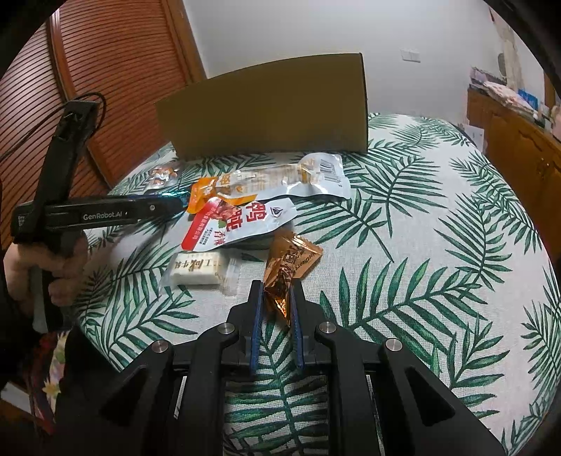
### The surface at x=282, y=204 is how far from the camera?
around 17.2 cm

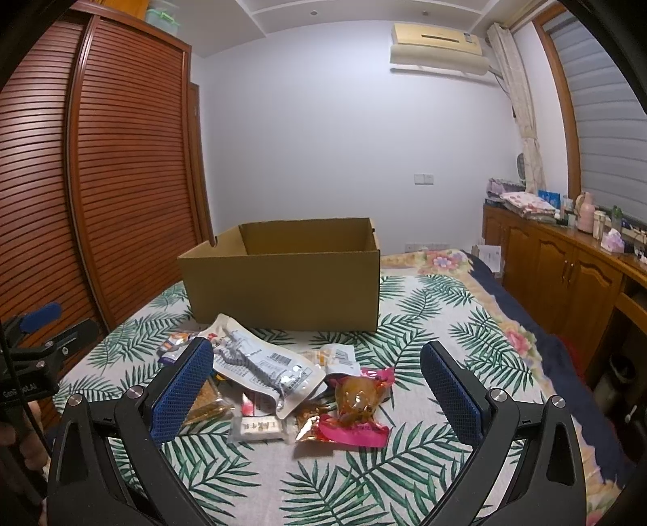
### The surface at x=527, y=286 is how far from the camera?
around 122.8 cm

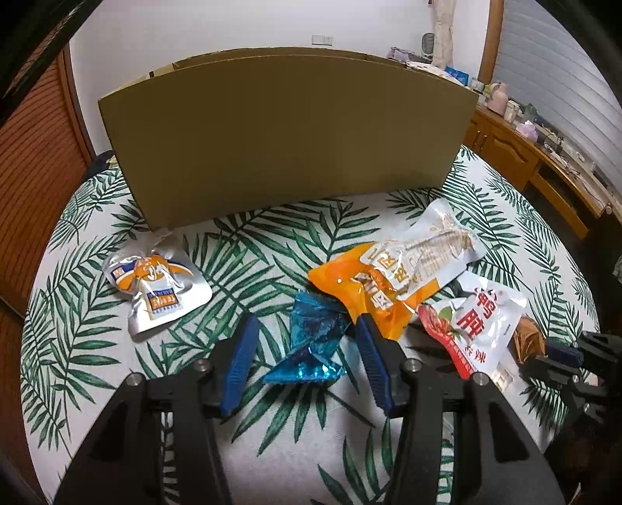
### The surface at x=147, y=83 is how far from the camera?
around 8.4 cm

